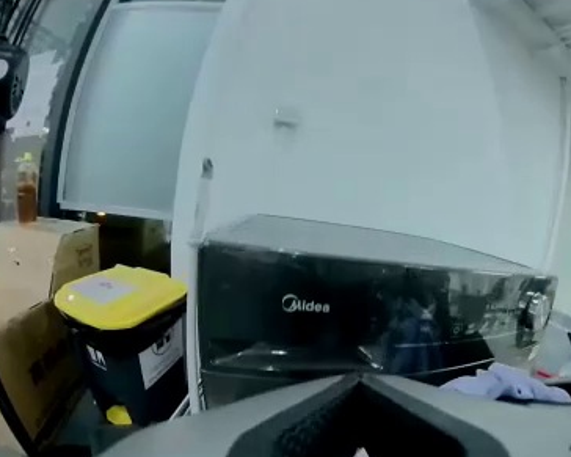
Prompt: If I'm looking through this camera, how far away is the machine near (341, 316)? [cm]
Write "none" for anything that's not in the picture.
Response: around 22.0 cm

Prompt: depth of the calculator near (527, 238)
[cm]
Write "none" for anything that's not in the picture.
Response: none

